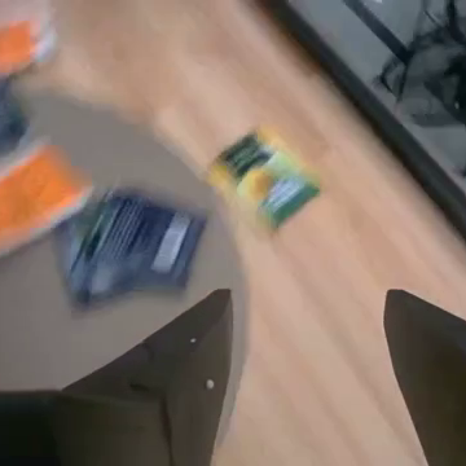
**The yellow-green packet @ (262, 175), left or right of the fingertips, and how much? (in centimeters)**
2.1 centimeters left to line up with the yellow-green packet @ (262, 175).

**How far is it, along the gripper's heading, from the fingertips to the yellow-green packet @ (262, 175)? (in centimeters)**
About 22.6 centimeters.

